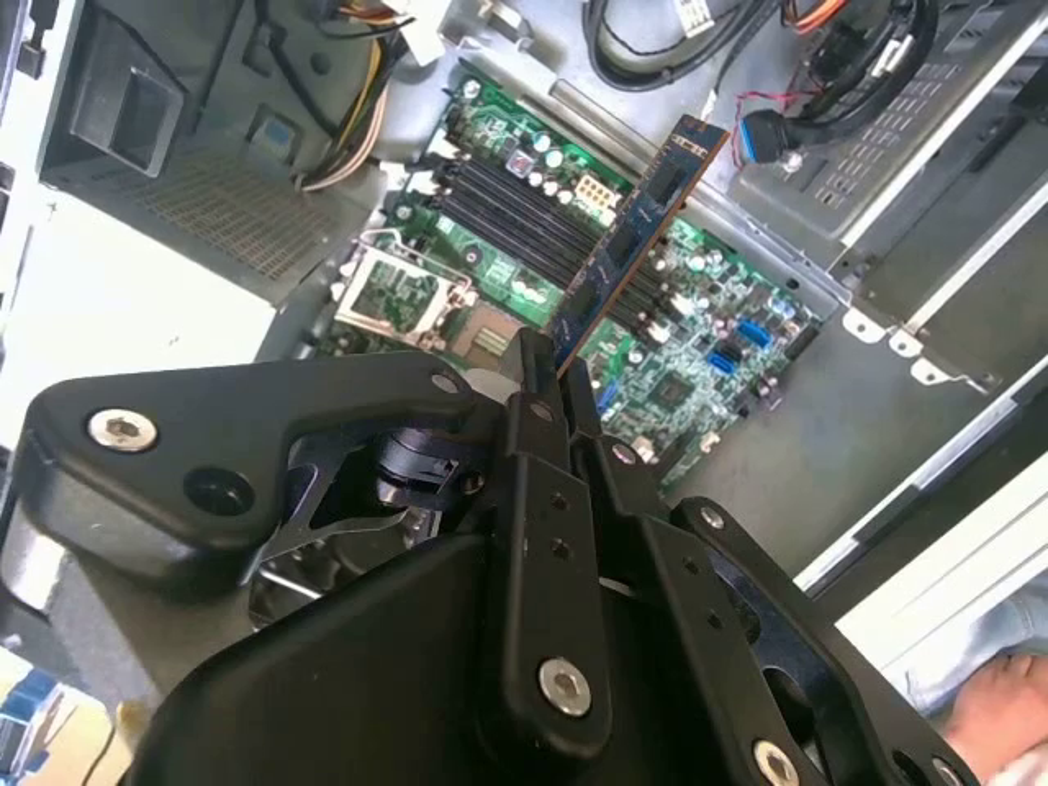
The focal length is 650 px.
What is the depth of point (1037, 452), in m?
0.23
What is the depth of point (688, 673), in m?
0.07
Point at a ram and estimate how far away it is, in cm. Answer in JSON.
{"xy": [647, 221], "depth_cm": 14.6}
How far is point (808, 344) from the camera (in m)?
0.38
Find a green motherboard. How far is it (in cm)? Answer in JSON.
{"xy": [688, 369], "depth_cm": 39.3}
